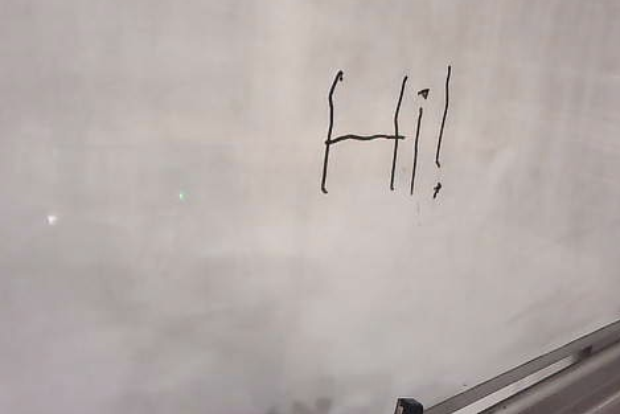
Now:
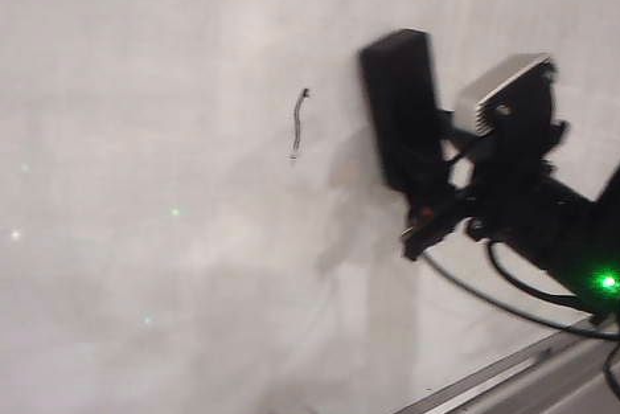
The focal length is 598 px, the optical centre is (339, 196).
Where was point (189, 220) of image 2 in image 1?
[220, 206]
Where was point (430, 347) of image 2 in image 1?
[465, 342]
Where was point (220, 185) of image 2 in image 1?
[251, 171]
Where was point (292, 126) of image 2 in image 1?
[326, 110]
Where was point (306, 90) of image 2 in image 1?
[340, 73]
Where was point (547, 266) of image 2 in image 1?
moved
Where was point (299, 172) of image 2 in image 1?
[332, 159]
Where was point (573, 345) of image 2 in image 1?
[615, 344]
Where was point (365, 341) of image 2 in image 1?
[399, 335]
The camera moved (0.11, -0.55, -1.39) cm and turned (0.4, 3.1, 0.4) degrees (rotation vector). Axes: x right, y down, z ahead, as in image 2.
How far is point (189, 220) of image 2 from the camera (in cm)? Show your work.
Same point in image 1: (220, 206)
Lens distortion: small
Without the rotation = (220, 206) rotated by (-0.4, -3.1, -0.4) degrees = (186, 211)
Parallax in y = 211 - 220 = -9 px, too small to triangulate
Depth by eye ≈ 39.3 cm
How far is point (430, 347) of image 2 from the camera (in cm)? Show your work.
Same point in image 1: (465, 342)
Lens distortion: small
Without the rotation = (465, 342) rotated by (-0.4, -3.1, -0.4) degrees = (433, 344)
Parallax in x = 433 - 430 = 3 px, too small to triangulate
Depth by eye ≈ 62.8 cm
